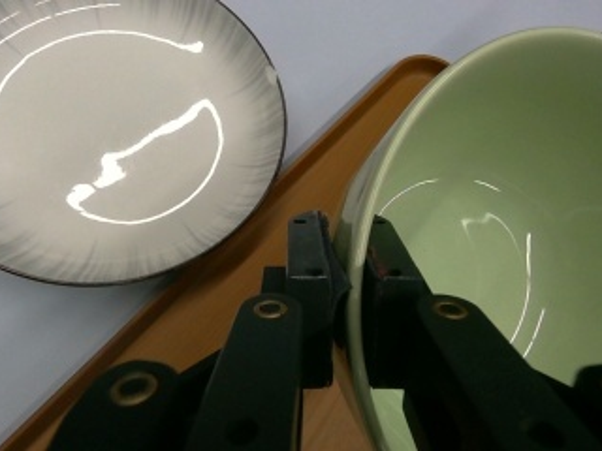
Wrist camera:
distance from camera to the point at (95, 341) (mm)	202
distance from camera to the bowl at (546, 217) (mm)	137
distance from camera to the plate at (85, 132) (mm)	219
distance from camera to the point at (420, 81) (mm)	288
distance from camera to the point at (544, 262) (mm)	139
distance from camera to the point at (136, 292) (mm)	212
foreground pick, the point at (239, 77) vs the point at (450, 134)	point at (450, 134)
